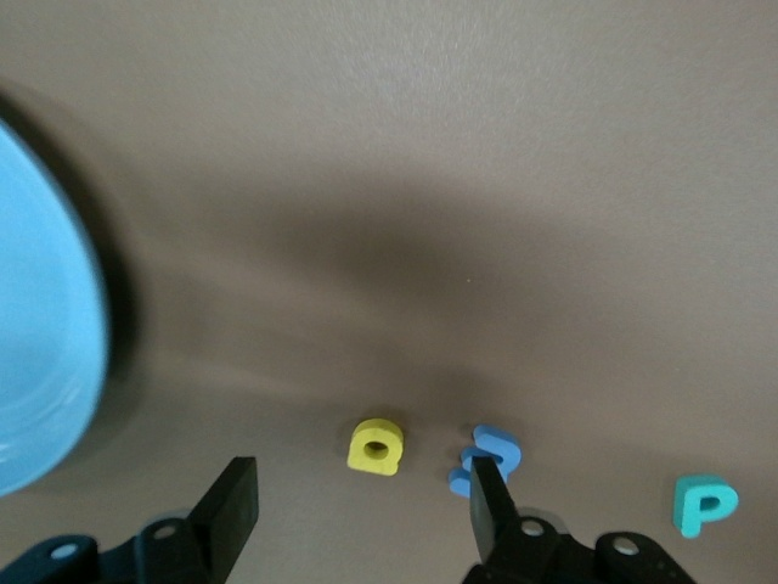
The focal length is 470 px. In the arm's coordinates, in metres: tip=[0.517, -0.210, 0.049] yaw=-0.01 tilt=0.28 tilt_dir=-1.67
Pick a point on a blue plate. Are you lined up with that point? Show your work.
Blue plate: at (52, 291)
Spot straight below the gripper: (372, 391)
Offset right in the image ≈ -0.131 m
Offset up in the image ≈ 0.052 m
Image right, in the arm's axes = (cos(yaw), sin(yaw)) = (cos(-0.01), sin(-0.01)) = (1.000, -0.010)
Image up, in the arm's axes = (-sin(yaw), cos(yaw)) = (0.010, 1.000)
Move = offset right × image right + offset up × image up = -0.131 × (1.000, -0.010) + 0.052 × (0.010, 1.000) = (-0.130, 0.053) m
Goal = tip + move = (0.517, -0.210) + (-0.130, 0.053) = (0.387, -0.157) m
Length of the move = √((-0.130)² + 0.053²) = 0.140 m
Lined up (within 0.02 m)? 0.140 ≥ 0.02, so no
